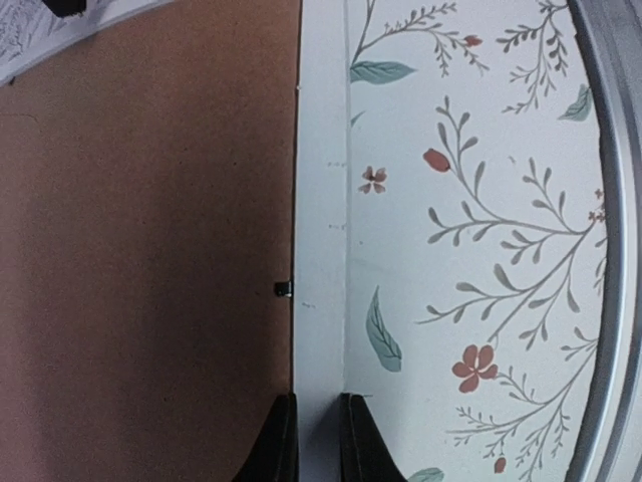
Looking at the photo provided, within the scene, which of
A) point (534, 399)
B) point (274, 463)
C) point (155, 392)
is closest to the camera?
point (274, 463)

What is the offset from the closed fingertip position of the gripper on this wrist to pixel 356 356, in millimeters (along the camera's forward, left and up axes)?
(27, -14, 7)

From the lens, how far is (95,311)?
138mm

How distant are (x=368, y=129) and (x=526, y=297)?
0.089m

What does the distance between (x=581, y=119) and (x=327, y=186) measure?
0.380 ft

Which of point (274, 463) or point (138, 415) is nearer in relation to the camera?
point (274, 463)

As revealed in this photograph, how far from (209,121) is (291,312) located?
86 mm

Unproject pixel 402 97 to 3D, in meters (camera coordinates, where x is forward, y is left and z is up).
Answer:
(0.125, -0.034, 0.055)

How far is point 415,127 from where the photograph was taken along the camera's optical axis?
12.4 centimetres

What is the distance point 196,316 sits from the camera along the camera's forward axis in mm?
129

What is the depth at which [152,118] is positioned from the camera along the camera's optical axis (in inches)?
5.51

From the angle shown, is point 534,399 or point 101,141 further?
point 101,141

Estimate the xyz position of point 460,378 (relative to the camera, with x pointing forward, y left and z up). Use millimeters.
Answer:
(114, -54, -53)

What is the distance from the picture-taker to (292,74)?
0.427ft

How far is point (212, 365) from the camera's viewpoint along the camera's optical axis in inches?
4.99

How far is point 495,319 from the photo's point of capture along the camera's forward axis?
0.113 m

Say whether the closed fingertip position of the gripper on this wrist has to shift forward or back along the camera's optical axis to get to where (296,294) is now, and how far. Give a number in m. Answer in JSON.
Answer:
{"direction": "forward", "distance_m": 0.026}

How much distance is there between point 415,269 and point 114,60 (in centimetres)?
18.4

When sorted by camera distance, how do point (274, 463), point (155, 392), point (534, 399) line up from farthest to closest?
point (155, 392), point (534, 399), point (274, 463)

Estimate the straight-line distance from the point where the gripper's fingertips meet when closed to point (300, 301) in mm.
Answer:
39

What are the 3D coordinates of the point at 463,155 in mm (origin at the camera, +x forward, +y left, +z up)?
(120, -56, 31)

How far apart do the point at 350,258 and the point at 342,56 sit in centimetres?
8.1

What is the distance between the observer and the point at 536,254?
0.113m

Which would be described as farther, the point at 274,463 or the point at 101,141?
the point at 101,141

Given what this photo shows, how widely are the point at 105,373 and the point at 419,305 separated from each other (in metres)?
0.147

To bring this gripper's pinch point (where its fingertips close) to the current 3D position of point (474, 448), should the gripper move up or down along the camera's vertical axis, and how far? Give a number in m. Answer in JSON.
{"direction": "down", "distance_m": 0.033}

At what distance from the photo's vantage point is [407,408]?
11.6 cm
